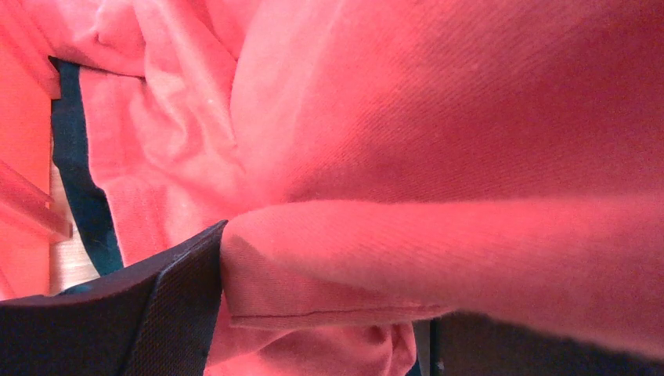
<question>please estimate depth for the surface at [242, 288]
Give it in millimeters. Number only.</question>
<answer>104</answer>
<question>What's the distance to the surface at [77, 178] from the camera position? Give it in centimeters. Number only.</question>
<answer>16.5</answer>
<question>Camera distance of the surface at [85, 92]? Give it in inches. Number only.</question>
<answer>7.2</answer>
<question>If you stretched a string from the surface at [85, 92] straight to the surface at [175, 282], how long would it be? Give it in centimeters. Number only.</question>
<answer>14.9</answer>
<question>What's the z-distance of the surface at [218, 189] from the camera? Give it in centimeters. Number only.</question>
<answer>18.0</answer>
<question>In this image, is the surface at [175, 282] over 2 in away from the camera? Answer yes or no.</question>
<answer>yes</answer>
